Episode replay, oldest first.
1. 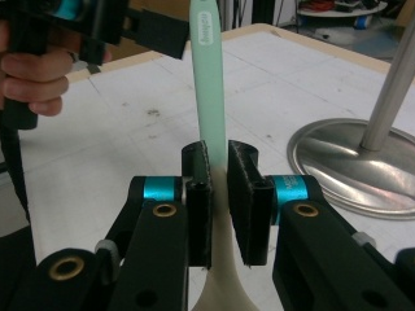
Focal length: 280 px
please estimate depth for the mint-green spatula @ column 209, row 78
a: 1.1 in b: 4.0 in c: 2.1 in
b

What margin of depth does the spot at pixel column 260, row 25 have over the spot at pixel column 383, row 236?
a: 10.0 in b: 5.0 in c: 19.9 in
c

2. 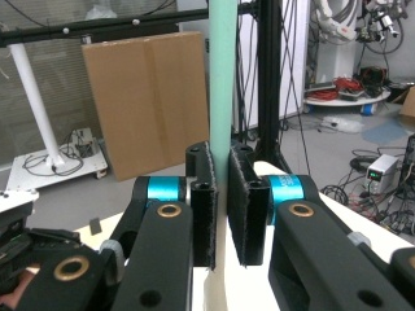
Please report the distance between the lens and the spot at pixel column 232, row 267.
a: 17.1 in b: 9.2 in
a

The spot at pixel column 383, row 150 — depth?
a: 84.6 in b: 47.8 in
a

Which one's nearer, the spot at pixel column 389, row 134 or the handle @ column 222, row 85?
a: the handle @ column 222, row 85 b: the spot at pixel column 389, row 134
a

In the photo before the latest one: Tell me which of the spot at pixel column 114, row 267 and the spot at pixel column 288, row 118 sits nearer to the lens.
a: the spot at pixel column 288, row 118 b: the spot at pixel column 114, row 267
b

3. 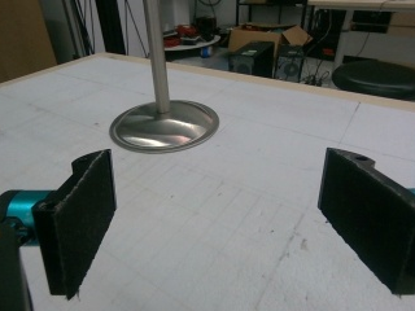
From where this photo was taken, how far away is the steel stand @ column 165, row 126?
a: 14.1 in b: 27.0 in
a

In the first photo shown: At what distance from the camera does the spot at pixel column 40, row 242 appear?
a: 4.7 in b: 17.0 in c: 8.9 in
c

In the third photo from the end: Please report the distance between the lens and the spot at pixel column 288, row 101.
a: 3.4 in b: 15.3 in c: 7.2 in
b

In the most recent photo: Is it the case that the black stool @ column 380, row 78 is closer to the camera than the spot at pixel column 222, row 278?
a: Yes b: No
b

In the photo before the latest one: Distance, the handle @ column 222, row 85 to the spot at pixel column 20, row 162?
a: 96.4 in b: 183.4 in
a

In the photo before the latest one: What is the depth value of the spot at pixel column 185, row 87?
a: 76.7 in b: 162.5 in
a

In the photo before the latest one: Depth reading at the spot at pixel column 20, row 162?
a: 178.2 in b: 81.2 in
b

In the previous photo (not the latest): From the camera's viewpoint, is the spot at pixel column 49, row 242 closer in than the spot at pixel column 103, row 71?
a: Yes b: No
a

